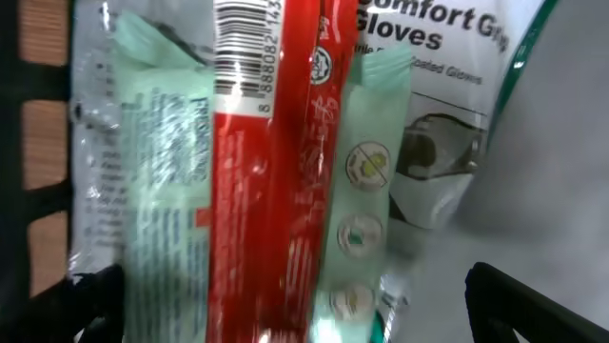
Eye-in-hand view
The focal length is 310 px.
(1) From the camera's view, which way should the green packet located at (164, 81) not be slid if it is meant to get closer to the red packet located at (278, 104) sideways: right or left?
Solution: left
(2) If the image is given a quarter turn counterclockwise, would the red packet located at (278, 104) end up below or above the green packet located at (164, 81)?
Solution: above
